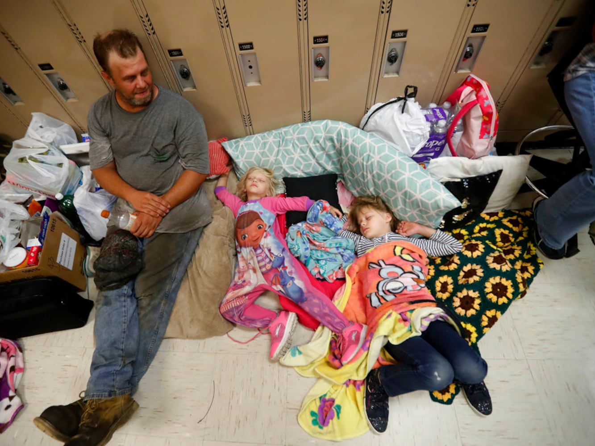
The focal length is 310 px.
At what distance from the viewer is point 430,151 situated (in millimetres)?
1954

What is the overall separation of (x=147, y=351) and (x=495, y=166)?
7.03 feet

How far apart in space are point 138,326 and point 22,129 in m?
1.75

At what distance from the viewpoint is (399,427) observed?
140cm

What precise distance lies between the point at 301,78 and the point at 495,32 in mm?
1079

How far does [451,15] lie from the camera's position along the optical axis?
1.65 m

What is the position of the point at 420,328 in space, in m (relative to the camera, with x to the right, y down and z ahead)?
(0.55, 0.47, 1.40)

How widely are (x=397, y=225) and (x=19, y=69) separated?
2436 millimetres

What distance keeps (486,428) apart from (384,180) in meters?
1.25

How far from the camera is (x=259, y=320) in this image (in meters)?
1.62

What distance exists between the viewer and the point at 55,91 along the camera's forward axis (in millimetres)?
1884

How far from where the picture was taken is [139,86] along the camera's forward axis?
1.47 meters

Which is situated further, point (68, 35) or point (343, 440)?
point (68, 35)

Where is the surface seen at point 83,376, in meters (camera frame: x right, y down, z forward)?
(-1.16, 0.83, 1.60)

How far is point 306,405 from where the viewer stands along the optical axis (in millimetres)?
1444

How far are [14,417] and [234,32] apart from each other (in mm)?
2311

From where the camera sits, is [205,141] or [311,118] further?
[311,118]

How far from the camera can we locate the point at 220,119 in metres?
2.12

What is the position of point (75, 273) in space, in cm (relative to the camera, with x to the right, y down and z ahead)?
(-135, 30, 180)

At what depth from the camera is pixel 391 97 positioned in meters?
2.02

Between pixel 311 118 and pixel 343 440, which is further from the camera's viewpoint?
pixel 311 118
